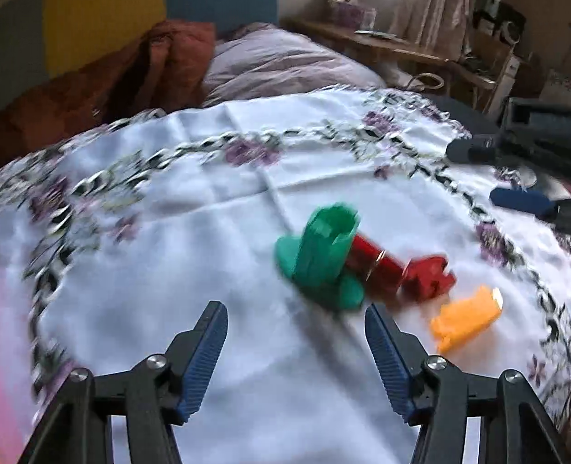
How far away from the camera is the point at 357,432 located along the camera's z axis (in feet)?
0.412

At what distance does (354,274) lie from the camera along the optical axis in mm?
196

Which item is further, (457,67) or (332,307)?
(457,67)

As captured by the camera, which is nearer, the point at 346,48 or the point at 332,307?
the point at 332,307

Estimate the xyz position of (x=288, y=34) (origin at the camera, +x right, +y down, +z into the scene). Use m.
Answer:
(0.002, -0.469, 0.551)

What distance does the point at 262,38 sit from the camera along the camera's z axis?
0.554m

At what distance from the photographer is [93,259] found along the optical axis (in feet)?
0.587

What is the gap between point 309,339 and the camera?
165mm

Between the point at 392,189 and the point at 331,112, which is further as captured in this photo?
the point at 331,112

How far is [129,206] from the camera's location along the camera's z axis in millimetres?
218

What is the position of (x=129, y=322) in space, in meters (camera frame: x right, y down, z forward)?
(-0.101, 0.058, 0.154)

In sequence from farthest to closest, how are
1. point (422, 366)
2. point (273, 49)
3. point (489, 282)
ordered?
point (273, 49)
point (489, 282)
point (422, 366)

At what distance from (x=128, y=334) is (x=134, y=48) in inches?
24.04

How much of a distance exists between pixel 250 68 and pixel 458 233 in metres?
0.472

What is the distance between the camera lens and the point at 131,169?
251mm

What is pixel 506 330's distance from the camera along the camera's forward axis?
170 mm

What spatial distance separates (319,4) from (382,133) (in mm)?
1108

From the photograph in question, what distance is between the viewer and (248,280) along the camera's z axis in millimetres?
189

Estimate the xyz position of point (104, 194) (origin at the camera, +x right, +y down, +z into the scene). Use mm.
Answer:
(-172, -36, 225)

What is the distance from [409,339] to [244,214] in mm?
170

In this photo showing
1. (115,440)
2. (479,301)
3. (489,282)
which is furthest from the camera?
(489,282)

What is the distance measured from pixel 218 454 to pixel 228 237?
0.151 meters

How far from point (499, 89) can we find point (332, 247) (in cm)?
218.9
